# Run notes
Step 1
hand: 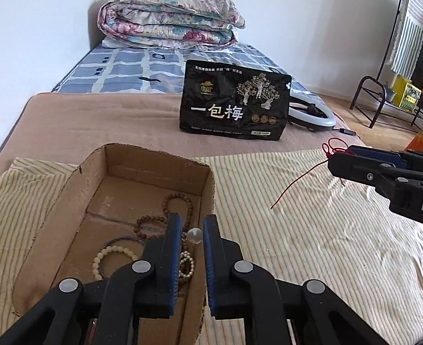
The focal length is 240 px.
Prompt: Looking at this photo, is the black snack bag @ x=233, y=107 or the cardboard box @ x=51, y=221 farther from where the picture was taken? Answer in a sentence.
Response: I think the black snack bag.

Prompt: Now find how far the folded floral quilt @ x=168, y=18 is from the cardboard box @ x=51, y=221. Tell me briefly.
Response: approx 43.2 in

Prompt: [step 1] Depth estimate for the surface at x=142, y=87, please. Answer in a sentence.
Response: The camera is 25.4 in from the surface at x=142, y=87.

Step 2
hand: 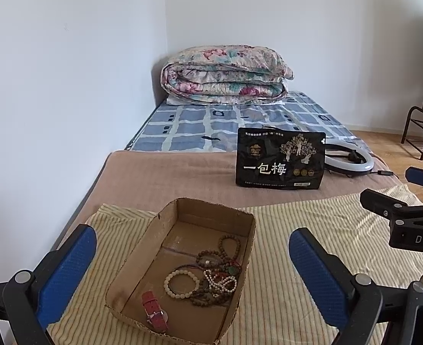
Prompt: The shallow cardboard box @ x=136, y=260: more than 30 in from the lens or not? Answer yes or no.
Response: no

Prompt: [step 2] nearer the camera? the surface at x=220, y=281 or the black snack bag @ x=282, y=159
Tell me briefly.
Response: Closer: the surface at x=220, y=281

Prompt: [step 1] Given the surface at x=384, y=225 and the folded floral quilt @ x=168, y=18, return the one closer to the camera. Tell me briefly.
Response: The surface at x=384, y=225, I think.

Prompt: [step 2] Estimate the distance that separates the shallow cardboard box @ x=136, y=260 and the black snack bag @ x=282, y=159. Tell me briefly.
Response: Roughly 16.5 in.

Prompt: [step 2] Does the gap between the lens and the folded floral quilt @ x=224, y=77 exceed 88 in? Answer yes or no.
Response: no

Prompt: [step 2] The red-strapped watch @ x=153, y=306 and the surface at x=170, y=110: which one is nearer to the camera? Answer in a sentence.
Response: The red-strapped watch @ x=153, y=306 is closer.

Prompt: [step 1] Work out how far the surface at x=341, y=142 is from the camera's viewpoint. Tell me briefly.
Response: Approximately 23.9 in.

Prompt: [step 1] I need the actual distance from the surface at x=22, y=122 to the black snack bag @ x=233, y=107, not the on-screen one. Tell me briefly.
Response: Just about 18.8 in.

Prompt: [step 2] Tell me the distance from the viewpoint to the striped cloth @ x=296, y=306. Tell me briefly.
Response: 12.8 in or so.

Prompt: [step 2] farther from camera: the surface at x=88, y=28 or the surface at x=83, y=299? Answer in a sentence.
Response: It's the surface at x=88, y=28.

